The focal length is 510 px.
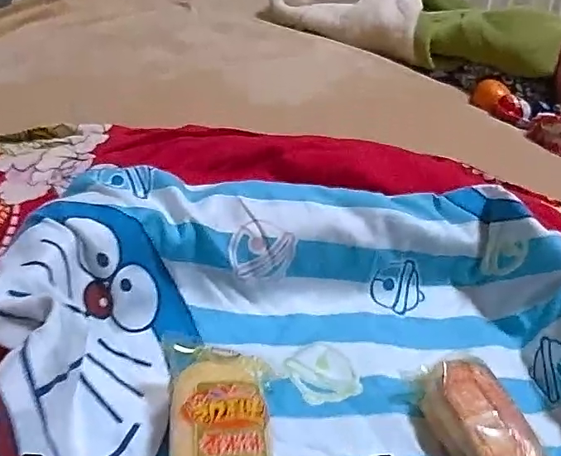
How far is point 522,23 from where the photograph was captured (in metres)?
0.73

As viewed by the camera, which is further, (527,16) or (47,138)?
(527,16)

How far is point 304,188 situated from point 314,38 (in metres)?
0.66

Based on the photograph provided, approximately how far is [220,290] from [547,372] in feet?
0.65

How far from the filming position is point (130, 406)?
213 millimetres

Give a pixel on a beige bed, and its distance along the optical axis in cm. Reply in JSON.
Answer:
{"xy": [138, 68], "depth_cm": 60.1}

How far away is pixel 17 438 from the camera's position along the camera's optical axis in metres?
0.15

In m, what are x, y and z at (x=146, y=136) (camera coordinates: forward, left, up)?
(0.394, 0.104, 0.075)

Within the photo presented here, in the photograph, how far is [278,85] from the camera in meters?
0.61

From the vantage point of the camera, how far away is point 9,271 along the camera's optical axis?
0.20 metres

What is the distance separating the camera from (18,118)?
44.4 centimetres

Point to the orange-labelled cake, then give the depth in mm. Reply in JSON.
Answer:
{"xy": [486, 432], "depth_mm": 202}

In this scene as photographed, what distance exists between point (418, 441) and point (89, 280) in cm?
18.0

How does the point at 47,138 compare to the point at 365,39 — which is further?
the point at 365,39

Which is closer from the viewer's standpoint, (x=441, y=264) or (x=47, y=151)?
(x=441, y=264)

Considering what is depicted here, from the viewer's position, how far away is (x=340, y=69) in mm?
727

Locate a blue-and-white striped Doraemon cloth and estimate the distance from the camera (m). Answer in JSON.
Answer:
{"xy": [345, 291], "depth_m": 0.291}

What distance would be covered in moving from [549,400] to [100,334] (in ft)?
0.82

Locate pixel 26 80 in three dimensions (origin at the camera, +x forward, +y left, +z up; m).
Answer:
(0.539, 0.290, 0.187)

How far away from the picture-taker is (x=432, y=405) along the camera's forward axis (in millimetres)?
227
